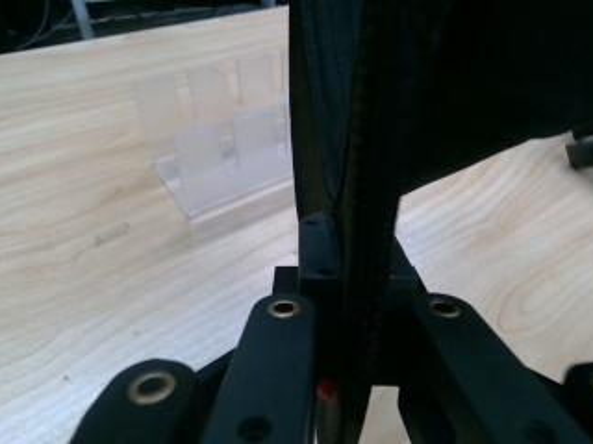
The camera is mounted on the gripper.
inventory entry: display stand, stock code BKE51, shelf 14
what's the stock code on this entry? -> BKE51
In terms of depth, which comes first from the camera: the spot at [469, 407] or the spot at [219, 341]? Reply in plain English. -> The spot at [469, 407] is nearer the lens.
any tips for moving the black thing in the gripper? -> keep a firm grip and lift it clear so it doesn't drag or knock over the stand nearby.
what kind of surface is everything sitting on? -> a light wood-grain tabletop
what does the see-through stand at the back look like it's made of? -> clear plastic
